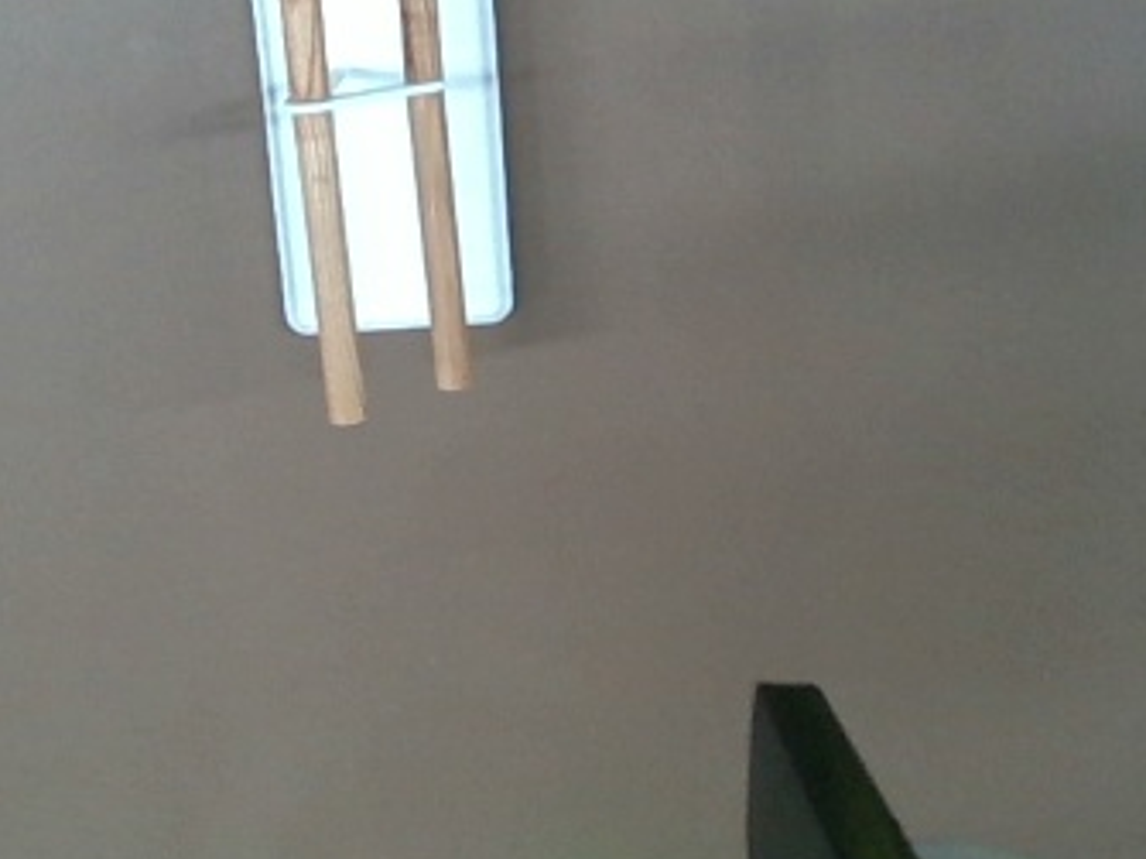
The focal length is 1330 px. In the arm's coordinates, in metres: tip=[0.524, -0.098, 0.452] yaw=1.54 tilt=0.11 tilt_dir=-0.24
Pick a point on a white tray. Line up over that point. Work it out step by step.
White tray: pixel (374, 56)
Spot straight below the gripper: (439, 236)
Gap right in the image ≈ -0.027 m
Gap up in the image ≈ 0.067 m
Image right, in the arm's axes = (cos(yaw), sin(yaw)) = (cos(1.54), sin(1.54)) = (0.031, 1.000)
Image up, in the arm's axes = (-sin(yaw), cos(yaw)) = (-1.000, 0.031)
Move = gap right × image right + gap up × image up = -0.027 × (0.031, 1.000) + 0.067 × (-1.000, 0.031) = (-0.068, -0.025) m
Goal = tip + move = (0.524, -0.098) + (-0.068, -0.025) = (0.456, -0.123) m
Length of the move = √((-0.068)² + (-0.025)²) = 0.072 m
Lined up before moving (within 0.02 m)? 0.072 ≥ 0.02, so no
